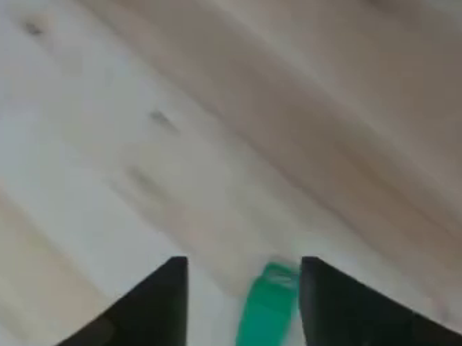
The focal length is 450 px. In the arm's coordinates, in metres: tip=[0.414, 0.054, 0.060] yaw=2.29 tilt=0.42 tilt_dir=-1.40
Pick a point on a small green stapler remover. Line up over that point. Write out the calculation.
Small green stapler remover: at (266, 314)
Spot straight below the gripper: (297, 222)
Gap right in the picture ≈ -0.006 m
Gap up in the picture ≈ -0.032 m
Picture right, in the arm's axes = (cos(yaw), sin(yaw)) = (cos(2.29), sin(2.29)) = (-0.659, 0.752)
Picture up, in the arm's axes = (-sin(yaw), cos(yaw)) = (-0.752, -0.659)
Move = gap right × picture right + gap up × picture up = -0.006 × (-0.659, 0.752) + (-0.032) × (-0.752, -0.659) = (0.028, 0.017) m
New position = tip + move = (0.414, 0.054) + (0.028, 0.017) = (0.442, 0.071) m
Length of the move = √(0.028² + 0.017²) = 0.033 m
Lined up before the move (within 0.02 m)? 0.033 ≥ 0.02, so no
